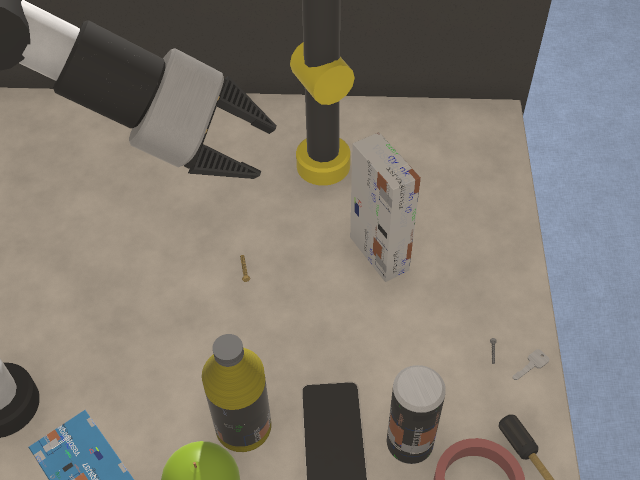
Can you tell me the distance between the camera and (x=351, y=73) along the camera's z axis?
1.019 m

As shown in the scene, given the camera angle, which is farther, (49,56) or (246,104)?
(246,104)

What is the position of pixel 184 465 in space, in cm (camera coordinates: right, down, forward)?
(-13.8, 23.0, 81.2)

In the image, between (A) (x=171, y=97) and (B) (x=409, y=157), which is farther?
(B) (x=409, y=157)

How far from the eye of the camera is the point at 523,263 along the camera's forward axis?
3.483 feet

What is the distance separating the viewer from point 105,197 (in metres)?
1.146

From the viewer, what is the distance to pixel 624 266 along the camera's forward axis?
199.8cm

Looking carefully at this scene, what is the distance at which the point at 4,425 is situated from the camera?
2.934 feet

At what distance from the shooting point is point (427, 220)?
1.111 m

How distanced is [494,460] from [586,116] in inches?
66.43

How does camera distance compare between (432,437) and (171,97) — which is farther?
(432,437)

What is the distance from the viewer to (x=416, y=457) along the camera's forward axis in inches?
34.28

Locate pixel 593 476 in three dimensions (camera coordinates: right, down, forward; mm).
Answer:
(571, 493, 1658)

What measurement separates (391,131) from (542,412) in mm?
496

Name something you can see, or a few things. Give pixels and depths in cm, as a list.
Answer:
- bottle (237, 395): 80.3 cm
- box (383, 205): 94.7 cm

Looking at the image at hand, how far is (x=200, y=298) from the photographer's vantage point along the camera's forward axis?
103.3 cm

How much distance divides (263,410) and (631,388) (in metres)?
1.209

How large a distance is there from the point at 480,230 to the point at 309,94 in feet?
0.984
